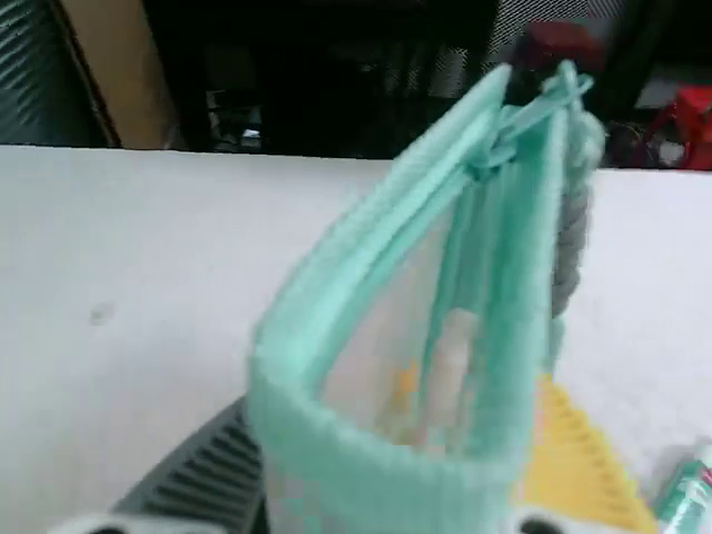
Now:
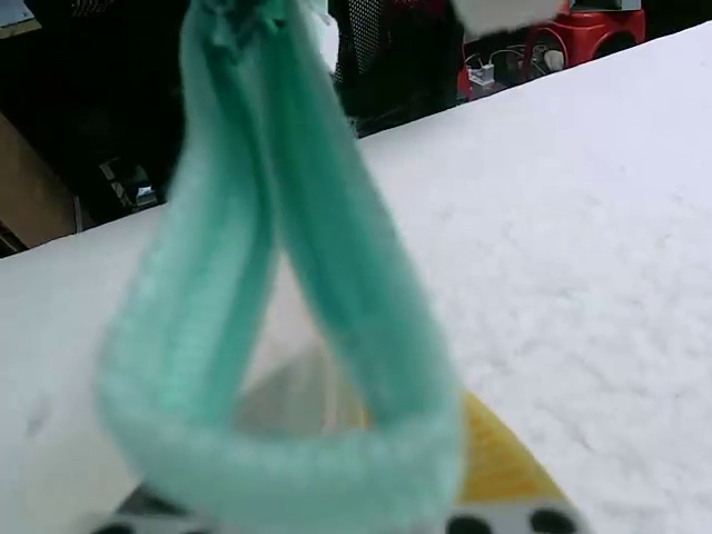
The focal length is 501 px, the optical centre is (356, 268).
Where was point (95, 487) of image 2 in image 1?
[162, 405]
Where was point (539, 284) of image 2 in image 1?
[639, 384]
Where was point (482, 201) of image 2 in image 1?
[601, 279]
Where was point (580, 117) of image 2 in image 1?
out of view
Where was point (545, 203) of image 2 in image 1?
[667, 305]
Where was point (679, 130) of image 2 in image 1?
out of view
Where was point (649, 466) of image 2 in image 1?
out of view
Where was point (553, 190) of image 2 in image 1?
[678, 296]
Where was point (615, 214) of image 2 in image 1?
out of view
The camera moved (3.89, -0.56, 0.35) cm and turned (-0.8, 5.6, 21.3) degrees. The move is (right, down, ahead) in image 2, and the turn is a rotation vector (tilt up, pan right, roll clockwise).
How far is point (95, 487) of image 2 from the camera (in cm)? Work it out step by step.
Same point in image 1: (162, 405)
Lens distortion: small
Corrected for the turn = (162, 405) rotated by (0.8, -5.6, -21.3) degrees = (171, 475)
Parallax in x = 171 - 95 = 76 px
Pixels from centre = 171 - 356 = -185 px
Depth = (focal length · move right - pixels from centre · move ahead) / parallax = (501 · 3.89 - (-185) · 0.35) / 76 = (1948.89 - (-64.75)) / 76 = 2013.64 / 76 = 26.5 cm
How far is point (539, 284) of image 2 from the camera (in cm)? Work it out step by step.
Same point in image 1: (639, 384)
Lens distortion: small
Corrected for the turn = (639, 384) rotated by (0.8, -5.6, -21.3) degrees = (598, 275)
Parallax in x = 598 - 539 = 59 px
Pixels from centre = 598 - 356 = 242 px
Depth = (focal length · move right - pixels from centre · move ahead) / parallax = (501 · 3.89 - 242 · 0.35) / 59 = (1948.89 - 84.7) / 59 = 1864.19 / 59 = 31.6 cm
